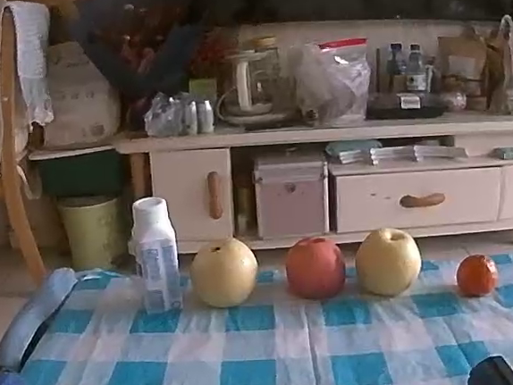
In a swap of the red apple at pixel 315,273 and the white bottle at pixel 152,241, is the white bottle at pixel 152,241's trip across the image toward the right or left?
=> Right
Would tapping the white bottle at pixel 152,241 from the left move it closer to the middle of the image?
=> Yes
